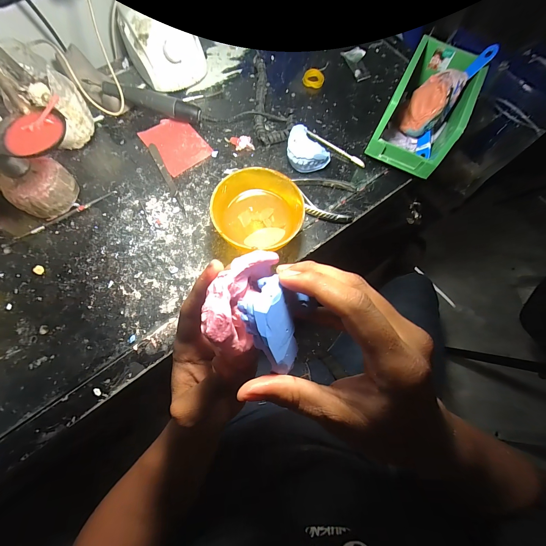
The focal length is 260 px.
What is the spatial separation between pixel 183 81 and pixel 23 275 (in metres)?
0.37

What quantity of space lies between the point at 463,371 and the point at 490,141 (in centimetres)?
86.5

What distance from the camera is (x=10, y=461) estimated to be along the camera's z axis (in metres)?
0.28

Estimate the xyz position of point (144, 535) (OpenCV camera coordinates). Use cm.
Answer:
(-11.9, 24.5, 23.9)

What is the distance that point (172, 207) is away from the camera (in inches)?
14.70

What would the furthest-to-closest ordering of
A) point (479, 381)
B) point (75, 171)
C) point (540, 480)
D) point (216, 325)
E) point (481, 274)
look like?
point (481, 274)
point (479, 381)
point (75, 171)
point (540, 480)
point (216, 325)

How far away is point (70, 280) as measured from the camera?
33.5cm

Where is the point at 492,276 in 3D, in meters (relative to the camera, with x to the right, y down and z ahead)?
(0.925, 0.014, 1.081)

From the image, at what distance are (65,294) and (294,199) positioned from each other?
318 mm

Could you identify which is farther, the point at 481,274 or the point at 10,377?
the point at 481,274

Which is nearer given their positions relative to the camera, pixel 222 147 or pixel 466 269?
pixel 222 147

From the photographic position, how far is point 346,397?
0.16 meters

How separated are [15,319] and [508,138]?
2.690 feet

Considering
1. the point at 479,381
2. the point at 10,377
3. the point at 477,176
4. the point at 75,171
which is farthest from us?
the point at 479,381

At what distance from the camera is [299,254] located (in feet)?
1.18

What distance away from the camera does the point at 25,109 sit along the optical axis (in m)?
0.29

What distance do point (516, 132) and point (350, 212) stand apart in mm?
356

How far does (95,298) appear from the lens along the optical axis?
0.33 meters

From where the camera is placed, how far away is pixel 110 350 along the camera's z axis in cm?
31.4

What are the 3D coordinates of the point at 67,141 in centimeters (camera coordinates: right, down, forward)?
(-30.1, -19.3, 37.6)

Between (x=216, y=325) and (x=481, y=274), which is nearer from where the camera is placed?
(x=216, y=325)

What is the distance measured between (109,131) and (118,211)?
0.15m

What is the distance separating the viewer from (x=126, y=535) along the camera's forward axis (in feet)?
0.81
